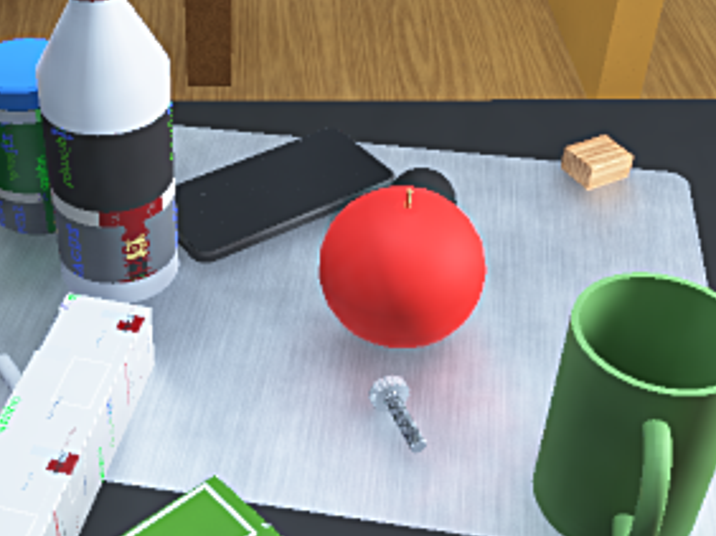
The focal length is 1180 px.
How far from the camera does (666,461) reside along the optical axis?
0.46 m

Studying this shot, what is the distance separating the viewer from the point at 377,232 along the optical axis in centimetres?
58.0

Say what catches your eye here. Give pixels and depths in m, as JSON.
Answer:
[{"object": "mug", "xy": [641, 417], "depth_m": 0.478}, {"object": "bottle", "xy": [107, 138], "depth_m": 0.566}, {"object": "phone", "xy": [272, 194], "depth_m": 0.707}, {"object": "box", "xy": [24, 501], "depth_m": 0.481}]

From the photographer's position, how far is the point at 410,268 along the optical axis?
0.57 metres

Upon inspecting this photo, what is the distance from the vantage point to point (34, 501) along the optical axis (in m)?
0.48

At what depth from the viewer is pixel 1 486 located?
48.6 centimetres

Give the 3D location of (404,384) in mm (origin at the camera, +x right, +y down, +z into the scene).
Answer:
(22, 57, 583)

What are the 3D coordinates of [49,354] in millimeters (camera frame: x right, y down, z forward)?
(-146, 41, 547)

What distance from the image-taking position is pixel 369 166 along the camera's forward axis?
734mm

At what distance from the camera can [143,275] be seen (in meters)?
0.63

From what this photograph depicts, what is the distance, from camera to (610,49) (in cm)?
208.8
